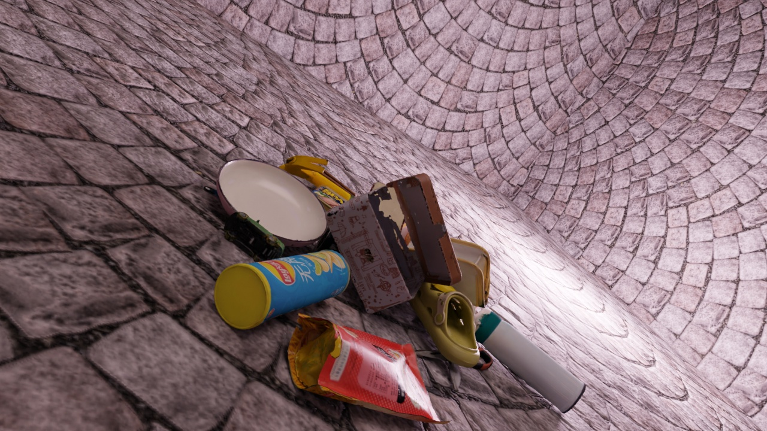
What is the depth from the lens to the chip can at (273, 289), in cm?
68.6
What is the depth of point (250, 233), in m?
0.750
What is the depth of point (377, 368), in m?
0.614
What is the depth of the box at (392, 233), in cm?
86.5
